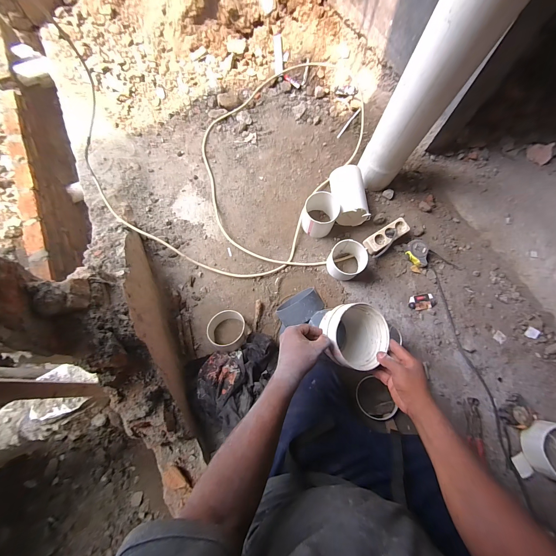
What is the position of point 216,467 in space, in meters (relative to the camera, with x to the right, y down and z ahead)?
(-0.081, 0.247, 0.344)

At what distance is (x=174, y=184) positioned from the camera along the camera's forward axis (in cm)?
103.4

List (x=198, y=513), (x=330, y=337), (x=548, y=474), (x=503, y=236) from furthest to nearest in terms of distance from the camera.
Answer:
(x=503, y=236) → (x=548, y=474) → (x=330, y=337) → (x=198, y=513)

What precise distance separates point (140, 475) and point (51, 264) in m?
1.187

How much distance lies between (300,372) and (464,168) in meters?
1.036

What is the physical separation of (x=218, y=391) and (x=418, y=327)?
64.6cm

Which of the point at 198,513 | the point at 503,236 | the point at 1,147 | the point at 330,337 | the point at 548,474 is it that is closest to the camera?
the point at 198,513

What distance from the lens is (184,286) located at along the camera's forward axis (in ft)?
2.956

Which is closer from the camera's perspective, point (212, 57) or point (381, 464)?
point (381, 464)

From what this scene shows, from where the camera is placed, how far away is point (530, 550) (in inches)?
11.21

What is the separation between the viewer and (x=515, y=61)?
788mm

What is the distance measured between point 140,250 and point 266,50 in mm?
1123

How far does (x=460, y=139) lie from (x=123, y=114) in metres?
1.375

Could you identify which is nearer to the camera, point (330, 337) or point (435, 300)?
point (330, 337)

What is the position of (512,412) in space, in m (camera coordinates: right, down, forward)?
(0.666, 0.382, 0.748)

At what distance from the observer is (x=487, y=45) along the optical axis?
1.685 ft

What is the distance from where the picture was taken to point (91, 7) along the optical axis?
1241 millimetres

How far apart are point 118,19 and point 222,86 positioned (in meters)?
0.655

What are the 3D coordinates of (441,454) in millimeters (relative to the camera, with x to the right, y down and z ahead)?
(244, 263, 392)

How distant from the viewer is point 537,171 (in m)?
0.999

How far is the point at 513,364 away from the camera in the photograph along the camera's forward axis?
82.7 centimetres

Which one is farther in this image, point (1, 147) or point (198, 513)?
point (1, 147)

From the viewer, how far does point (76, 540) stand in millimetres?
1187
